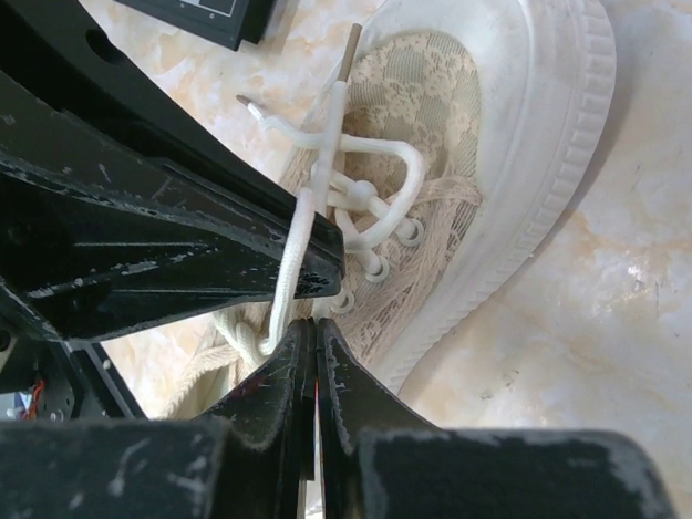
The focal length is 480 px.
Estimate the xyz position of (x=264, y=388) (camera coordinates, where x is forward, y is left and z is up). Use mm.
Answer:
(88, 15, -24)

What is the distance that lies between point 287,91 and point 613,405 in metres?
0.21

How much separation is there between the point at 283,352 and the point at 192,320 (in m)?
0.22

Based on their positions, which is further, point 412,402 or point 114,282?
point 412,402

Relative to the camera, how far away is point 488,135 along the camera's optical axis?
0.14 m

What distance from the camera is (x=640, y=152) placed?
0.507ft

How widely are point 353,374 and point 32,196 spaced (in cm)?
8.1

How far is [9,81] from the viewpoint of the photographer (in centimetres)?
8.5

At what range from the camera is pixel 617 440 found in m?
0.03

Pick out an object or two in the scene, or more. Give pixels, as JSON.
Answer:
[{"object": "white lace strand", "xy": [295, 249]}]

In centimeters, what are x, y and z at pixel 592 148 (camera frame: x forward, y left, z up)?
(15.1, -7.7, 3.4)

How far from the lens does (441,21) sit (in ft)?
0.47

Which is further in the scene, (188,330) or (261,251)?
(188,330)

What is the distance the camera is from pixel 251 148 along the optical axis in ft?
0.90

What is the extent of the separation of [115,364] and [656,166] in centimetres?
38.1

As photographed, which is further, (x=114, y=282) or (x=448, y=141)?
(x=448, y=141)

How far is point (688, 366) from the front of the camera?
0.15 meters

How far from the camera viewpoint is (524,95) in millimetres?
132
